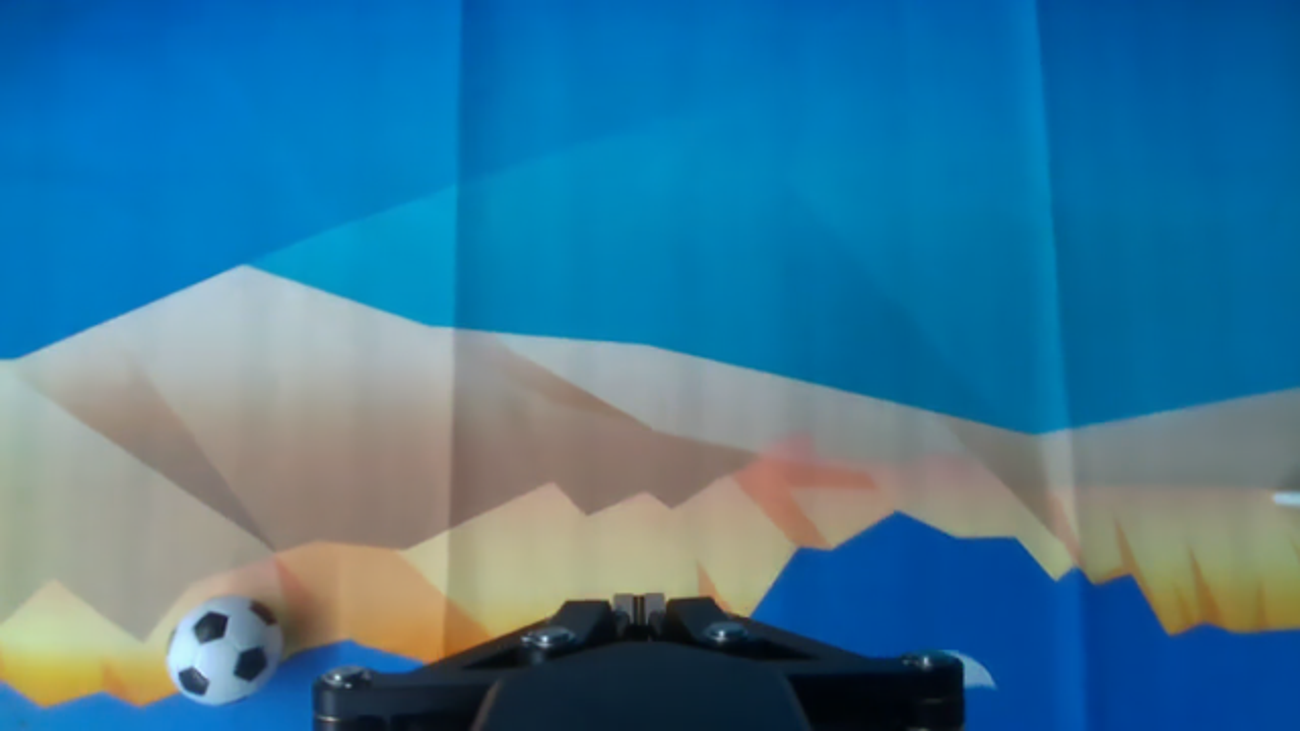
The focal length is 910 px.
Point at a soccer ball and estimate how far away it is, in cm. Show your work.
Position in the image: (228, 638)
Endpoints: (196, 607), (253, 692)
Apparent span = √((253 − 196)² + (692 − 607)²) = 102 px
Real span ≈ 3.3 cm
Distance from the camera = focal length × real span / apparent span = 910 × 3.3 / 102 = 29.4 cm
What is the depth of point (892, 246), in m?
0.35
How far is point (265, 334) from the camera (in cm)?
34.1
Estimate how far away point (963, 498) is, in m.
0.34
